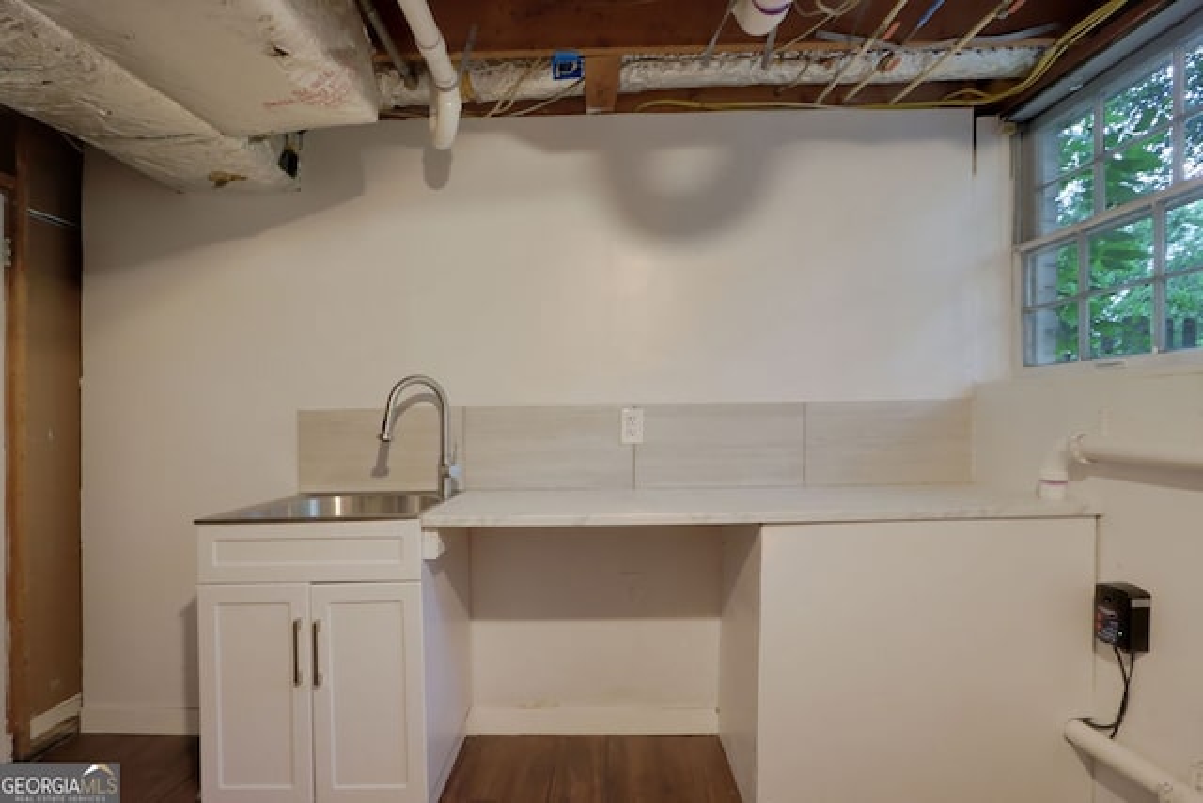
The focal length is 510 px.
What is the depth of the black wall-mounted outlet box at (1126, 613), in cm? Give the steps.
Edge pixels: (1124, 582), (1124, 651)
Physical size ≈ 17.1 cm
Size in the image = 651 − 582 = 69 px
Distance from the camera = focal length × physical size ÷ size in the image = 510 × 17.1 ÷ 69 = 126.4 cm
